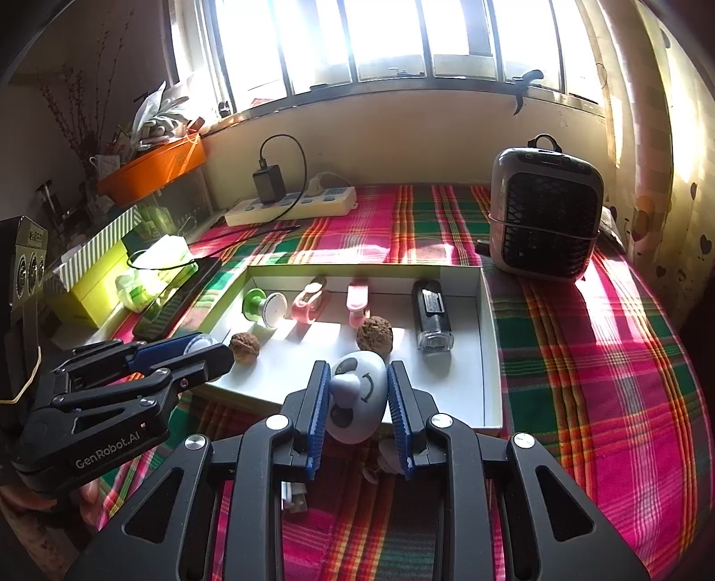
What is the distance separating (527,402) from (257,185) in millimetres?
501

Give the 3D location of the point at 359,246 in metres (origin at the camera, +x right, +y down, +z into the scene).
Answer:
(0.005, -0.066, 0.340)

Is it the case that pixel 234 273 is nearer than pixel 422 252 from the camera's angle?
No

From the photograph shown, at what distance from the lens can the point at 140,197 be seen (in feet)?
1.253

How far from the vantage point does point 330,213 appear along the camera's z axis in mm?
429

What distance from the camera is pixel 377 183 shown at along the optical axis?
1.707ft

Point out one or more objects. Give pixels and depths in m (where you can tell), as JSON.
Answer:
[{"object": "white cable", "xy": [293, 492]}, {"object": "small heater", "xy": [543, 210], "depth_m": 0.195}, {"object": "plaid cloth", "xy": [603, 358]}, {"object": "white panda-face toy", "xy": [358, 391], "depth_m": 0.111}]

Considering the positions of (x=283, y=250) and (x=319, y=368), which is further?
(x=283, y=250)

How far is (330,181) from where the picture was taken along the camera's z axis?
496 millimetres

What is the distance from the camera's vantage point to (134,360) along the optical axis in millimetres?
123

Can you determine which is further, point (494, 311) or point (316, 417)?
point (494, 311)

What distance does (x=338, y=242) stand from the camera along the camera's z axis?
356 millimetres

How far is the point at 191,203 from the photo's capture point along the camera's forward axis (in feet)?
1.688

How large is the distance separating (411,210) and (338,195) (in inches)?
4.89

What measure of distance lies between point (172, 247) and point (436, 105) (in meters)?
0.513

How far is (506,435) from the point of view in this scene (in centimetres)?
14.4

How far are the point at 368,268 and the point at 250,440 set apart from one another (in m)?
0.199

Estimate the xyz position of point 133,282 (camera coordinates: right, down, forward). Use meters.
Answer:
(-0.326, -0.025, 0.306)
